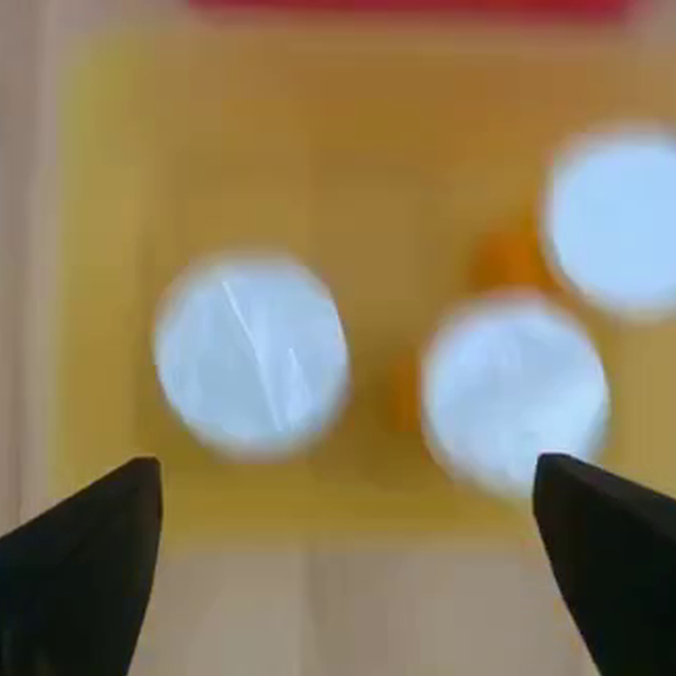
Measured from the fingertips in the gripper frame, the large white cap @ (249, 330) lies 2 cm left, 1 cm up and 5 cm forward.
